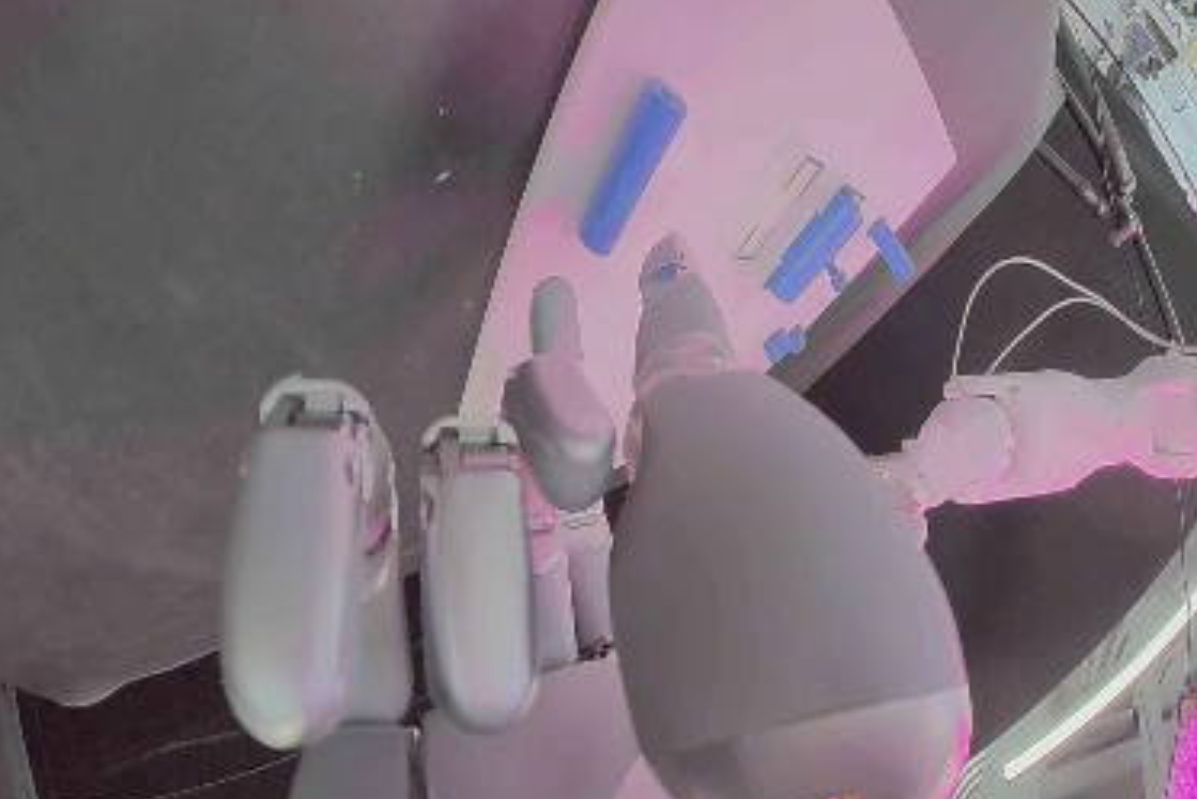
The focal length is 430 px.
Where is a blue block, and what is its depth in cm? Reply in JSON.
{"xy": [659, 113], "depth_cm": 11.4}
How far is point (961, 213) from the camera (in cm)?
50.9
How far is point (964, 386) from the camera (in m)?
0.410
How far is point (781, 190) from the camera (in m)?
0.188
